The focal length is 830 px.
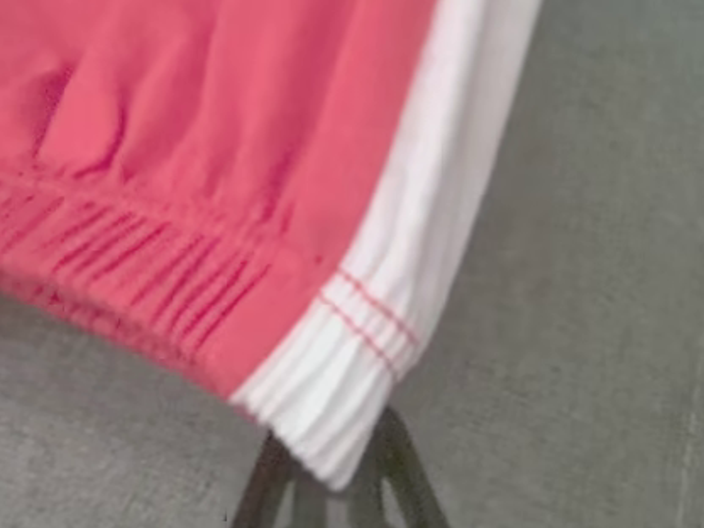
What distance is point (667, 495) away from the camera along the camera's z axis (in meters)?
0.14

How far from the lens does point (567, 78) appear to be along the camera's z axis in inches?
7.54

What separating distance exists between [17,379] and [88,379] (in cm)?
1.2

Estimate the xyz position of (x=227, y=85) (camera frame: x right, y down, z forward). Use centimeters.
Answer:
(-1.9, -2.7, 12.8)

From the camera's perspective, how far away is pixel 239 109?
0.408 ft

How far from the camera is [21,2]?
167mm

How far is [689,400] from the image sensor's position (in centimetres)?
15.6

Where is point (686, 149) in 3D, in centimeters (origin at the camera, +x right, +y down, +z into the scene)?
(7.4, -2.5, 18.9)

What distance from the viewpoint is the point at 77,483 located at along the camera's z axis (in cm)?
12.7

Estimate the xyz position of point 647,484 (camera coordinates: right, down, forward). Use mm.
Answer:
(53, 39, 145)

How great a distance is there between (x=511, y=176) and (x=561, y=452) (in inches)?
2.32

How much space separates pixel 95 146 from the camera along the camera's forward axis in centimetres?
13.4

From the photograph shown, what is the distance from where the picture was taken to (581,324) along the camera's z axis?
0.16 meters

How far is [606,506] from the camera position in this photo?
0.461 feet
